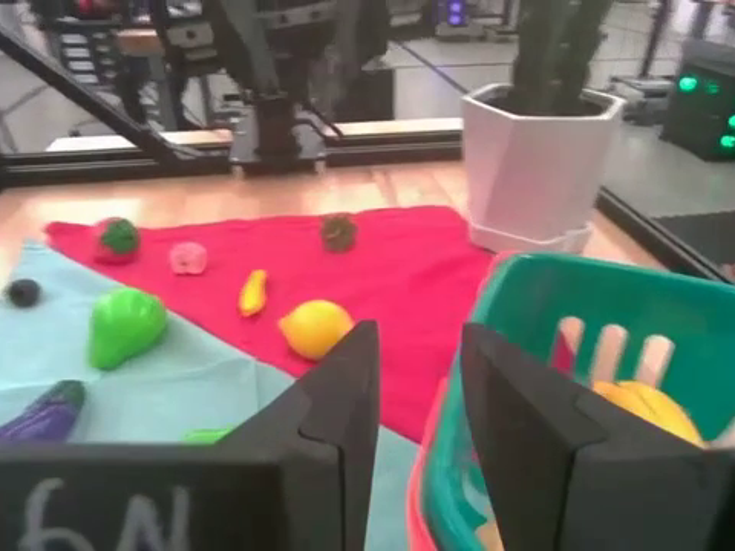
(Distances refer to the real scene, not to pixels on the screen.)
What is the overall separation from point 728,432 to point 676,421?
0.033m

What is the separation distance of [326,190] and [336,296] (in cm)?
23.2

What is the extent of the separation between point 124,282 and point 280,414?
435mm

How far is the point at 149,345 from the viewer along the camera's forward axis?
369 mm

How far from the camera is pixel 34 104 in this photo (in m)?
3.473

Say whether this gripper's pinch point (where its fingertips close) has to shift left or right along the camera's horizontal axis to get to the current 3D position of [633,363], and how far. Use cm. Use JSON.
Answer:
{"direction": "right", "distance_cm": 16.5}

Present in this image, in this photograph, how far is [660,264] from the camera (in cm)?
46.9

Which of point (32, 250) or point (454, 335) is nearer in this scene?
point (454, 335)

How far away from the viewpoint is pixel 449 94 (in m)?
3.579

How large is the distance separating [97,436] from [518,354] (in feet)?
1.008

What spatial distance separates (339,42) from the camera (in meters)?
0.320

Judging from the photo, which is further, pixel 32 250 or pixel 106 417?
pixel 32 250

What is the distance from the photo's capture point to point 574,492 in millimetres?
60

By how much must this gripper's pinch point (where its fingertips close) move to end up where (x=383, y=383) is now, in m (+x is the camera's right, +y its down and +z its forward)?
(-0.001, 0.056, 0.238)

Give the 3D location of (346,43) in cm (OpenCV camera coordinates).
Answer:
(-1.3, -15.2, 32.5)

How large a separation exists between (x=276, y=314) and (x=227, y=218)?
0.662ft

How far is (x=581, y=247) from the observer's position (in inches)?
19.30

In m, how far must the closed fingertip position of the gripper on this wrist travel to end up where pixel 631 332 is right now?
0.271

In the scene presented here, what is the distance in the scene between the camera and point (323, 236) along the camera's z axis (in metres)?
0.497

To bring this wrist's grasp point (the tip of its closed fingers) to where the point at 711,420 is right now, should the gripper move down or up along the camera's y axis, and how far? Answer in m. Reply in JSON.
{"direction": "down", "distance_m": 0.069}

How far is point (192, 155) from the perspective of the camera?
667 mm

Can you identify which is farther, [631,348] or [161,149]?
[161,149]

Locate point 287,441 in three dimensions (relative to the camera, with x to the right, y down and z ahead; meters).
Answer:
(-0.010, 0.020, 0.060)

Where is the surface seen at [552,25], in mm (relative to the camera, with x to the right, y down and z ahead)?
(152, -206, 405)

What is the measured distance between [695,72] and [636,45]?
76.3 cm

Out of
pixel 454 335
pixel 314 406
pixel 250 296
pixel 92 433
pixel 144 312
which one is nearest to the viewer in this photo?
pixel 314 406

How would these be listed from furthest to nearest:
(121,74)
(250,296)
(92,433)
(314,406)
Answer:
(121,74) → (250,296) → (92,433) → (314,406)
